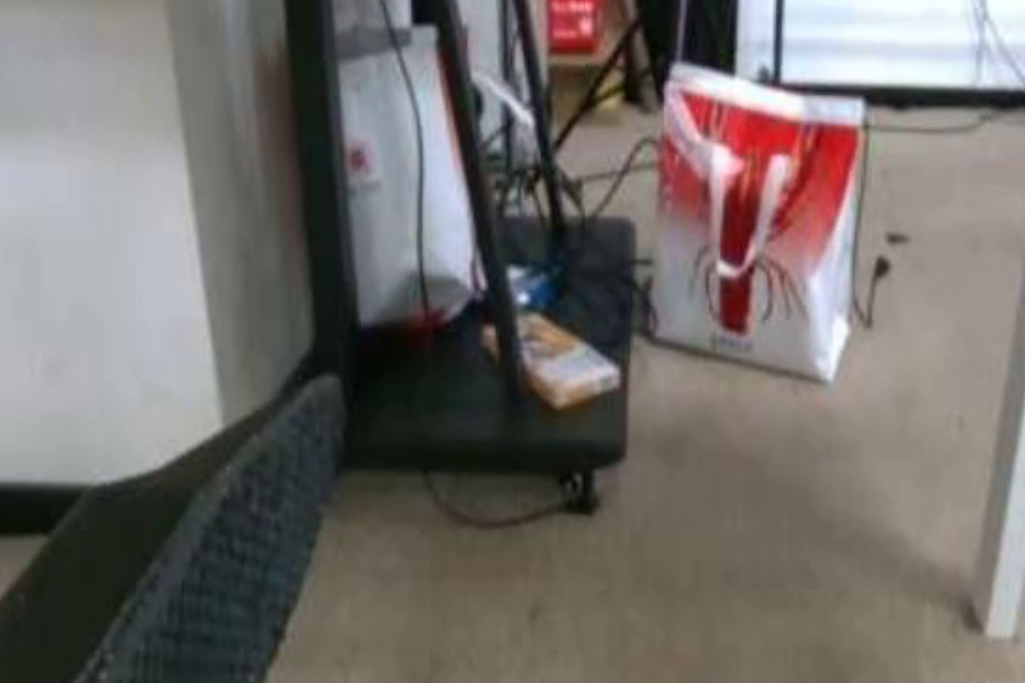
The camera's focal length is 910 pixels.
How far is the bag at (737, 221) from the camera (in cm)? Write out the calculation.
True size ≈ 29.4 cm
Edge pixels: (657, 215), (856, 231)
Size in pixels = √((856 − 657)² + (231 − 215)²) = 200 px
Distance from the camera = focal length × true size / size in pixels = 910 × 29.4 / 200 = 133.8 cm
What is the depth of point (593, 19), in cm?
243.2
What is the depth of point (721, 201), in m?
1.305
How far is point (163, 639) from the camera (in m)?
0.078
